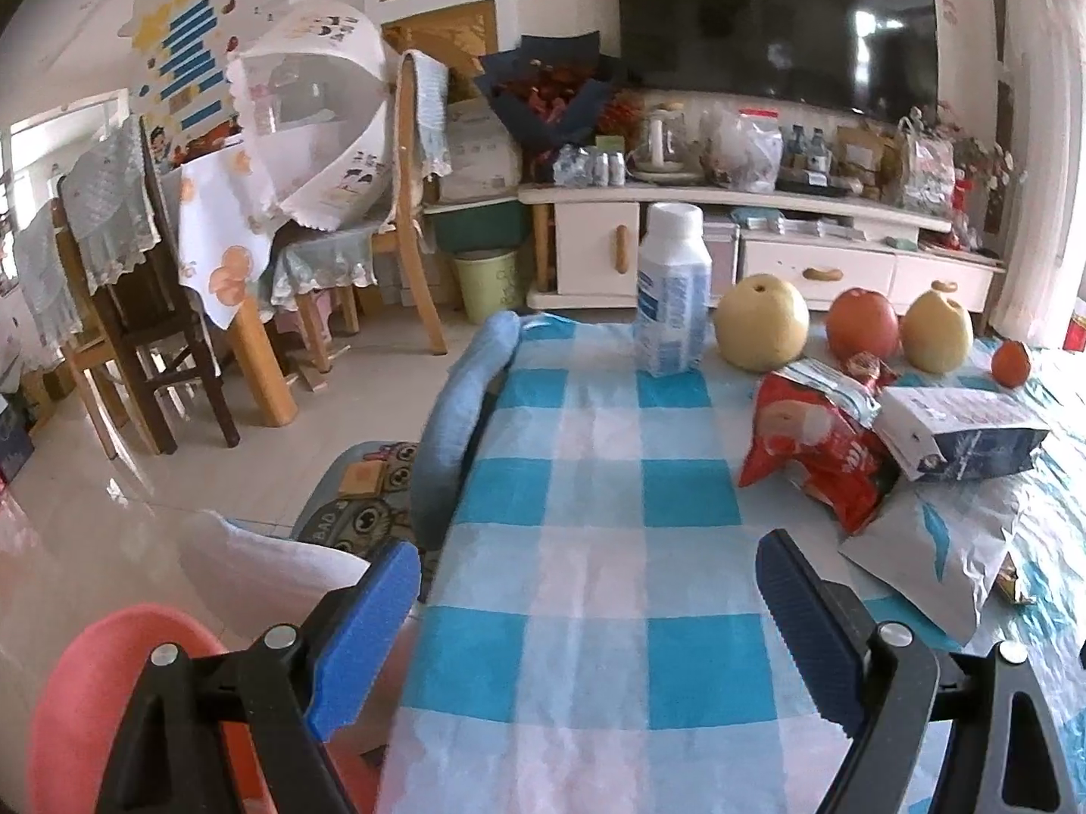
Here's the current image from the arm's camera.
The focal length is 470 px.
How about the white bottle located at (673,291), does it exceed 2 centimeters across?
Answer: yes
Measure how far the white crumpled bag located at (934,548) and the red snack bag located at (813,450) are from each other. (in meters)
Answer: roughly 0.09 meters
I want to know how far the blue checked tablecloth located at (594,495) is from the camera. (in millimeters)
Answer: Around 272 millimeters.
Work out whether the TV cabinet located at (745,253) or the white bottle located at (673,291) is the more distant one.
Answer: The TV cabinet, it's more distant.
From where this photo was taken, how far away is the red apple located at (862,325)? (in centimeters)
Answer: About 35 centimeters.
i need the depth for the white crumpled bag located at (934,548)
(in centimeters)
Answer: Roughly 19 centimeters.
